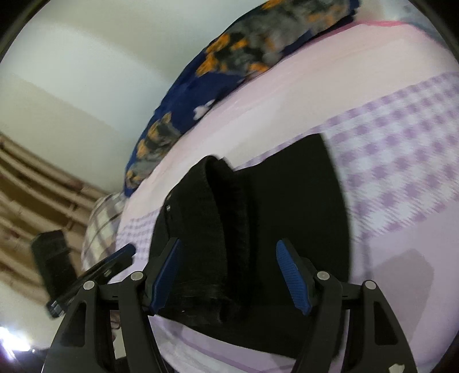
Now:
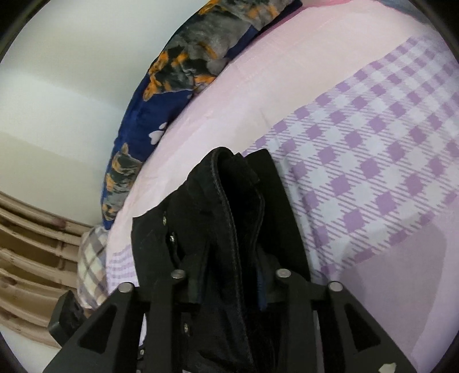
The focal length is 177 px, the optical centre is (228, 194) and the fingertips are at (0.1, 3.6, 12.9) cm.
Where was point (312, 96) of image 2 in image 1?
[361, 101]
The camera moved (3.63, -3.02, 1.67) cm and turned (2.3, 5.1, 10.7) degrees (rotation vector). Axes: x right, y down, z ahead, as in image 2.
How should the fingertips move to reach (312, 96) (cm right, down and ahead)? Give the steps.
In image 1: (361, 101)
Lens distortion: too large to triangulate
Estimated depth ≈ 14.0 cm
Right of the camera ≈ 8.3 cm
Down from the camera ≈ -9.6 cm
From the fingertips = (right, down, depth) - fingertips = (8.3, -9.6, 14.0) - (0.1, 3.6, 12.9) = (8.2, -13.2, 1.1) cm
Is that point where the fingertips would close? no
